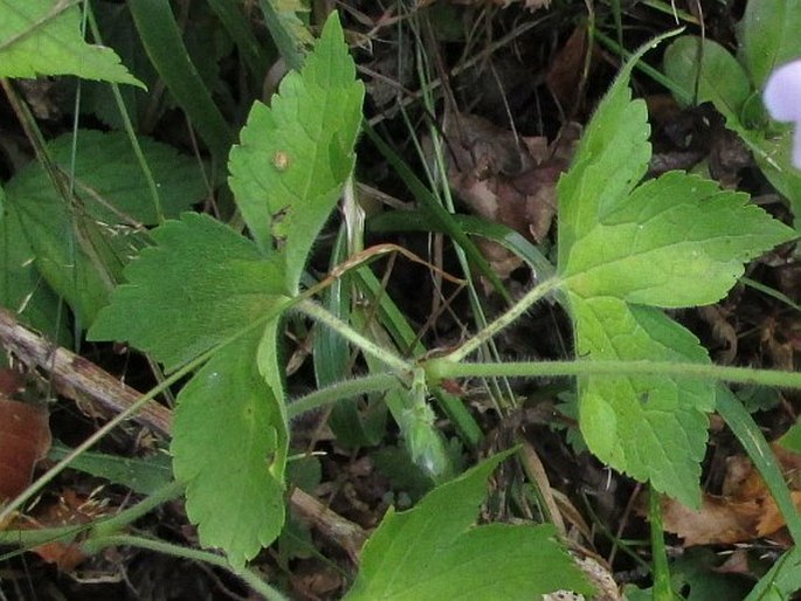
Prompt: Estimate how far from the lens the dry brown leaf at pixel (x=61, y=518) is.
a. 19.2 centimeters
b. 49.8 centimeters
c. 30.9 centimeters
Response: a.

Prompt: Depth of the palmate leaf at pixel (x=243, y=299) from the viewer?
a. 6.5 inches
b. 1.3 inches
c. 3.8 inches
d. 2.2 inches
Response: a.

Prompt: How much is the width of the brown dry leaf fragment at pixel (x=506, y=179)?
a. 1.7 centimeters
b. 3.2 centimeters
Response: a.

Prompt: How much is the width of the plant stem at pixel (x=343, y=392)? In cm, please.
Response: 0.2 centimeters.

